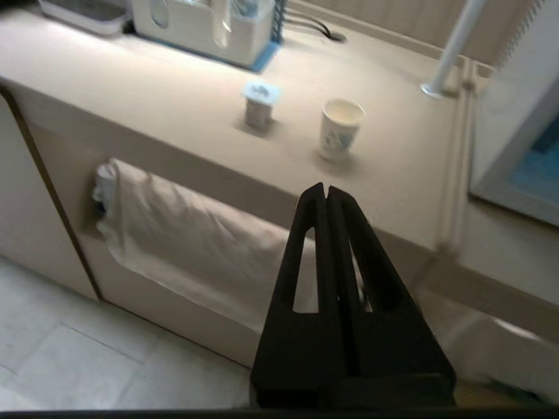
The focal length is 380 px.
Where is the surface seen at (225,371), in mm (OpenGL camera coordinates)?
(-180, -539, -1257)

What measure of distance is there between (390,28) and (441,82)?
0.28 meters

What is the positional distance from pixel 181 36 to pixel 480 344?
0.95 m

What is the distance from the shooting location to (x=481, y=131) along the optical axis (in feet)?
2.30

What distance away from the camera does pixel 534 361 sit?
0.81m

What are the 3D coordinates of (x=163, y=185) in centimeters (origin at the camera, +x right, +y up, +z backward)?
(-29.8, 6.1, -98.9)

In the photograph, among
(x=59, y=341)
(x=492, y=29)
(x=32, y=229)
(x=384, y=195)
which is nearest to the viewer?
(x=384, y=195)

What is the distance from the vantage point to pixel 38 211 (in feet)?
3.30

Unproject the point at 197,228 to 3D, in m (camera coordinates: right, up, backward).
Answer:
(-0.209, -0.050, -0.980)

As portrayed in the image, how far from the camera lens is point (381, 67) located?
3.063ft

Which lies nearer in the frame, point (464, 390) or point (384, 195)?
point (384, 195)

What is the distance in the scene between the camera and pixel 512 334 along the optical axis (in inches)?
31.05

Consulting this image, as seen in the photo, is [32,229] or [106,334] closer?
[32,229]

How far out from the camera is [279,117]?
72.7 centimetres

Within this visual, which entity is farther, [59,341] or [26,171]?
[59,341]

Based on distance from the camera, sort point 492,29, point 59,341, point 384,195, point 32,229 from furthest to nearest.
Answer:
point 59,341, point 32,229, point 492,29, point 384,195

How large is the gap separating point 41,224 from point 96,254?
161 millimetres

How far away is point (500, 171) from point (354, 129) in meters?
0.24

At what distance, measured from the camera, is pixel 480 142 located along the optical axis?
0.68m

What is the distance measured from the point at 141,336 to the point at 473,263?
3.668 feet

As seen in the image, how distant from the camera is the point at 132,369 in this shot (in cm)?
123.4

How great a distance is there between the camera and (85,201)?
104.0 centimetres

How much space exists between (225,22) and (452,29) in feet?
1.97
